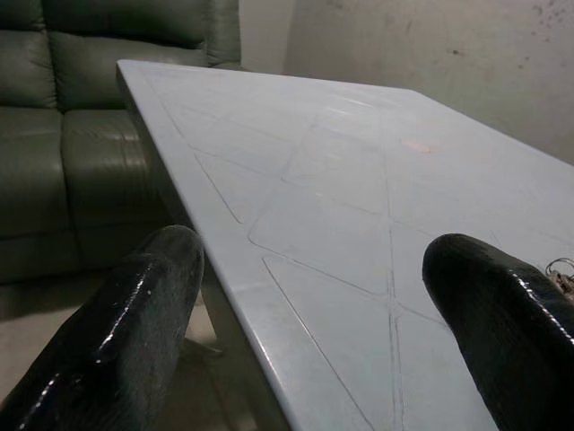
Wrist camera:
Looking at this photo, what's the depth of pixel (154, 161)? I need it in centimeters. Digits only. 38.0
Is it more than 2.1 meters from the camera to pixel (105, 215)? No
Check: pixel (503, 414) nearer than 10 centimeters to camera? Yes
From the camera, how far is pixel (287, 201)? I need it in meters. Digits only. 0.329
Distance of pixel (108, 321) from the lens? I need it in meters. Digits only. 0.061
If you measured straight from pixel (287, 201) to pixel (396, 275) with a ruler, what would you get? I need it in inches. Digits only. 4.6
